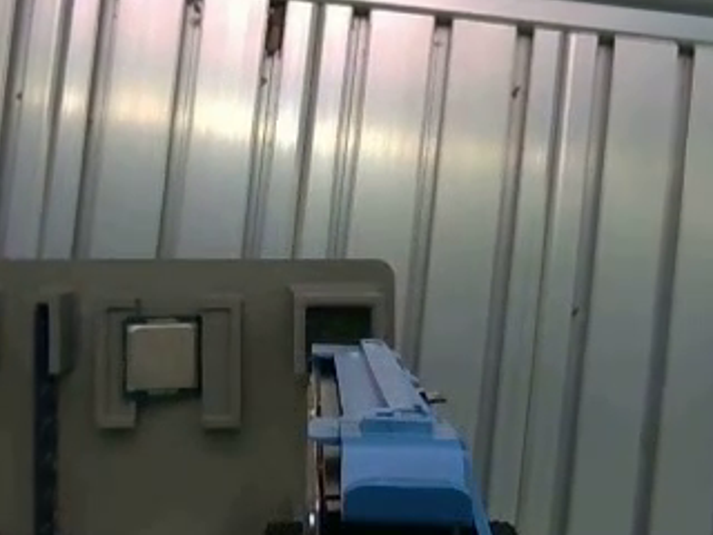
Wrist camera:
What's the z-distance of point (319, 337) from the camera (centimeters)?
about 39.1 centimeters

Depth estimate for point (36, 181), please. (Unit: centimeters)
about 41.0 centimeters

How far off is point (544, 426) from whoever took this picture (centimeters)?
about 42.9 centimeters

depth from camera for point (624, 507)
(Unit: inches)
about 17.0 inches

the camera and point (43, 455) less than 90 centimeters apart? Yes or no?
yes

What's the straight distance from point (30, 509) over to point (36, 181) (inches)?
about 5.9 inches

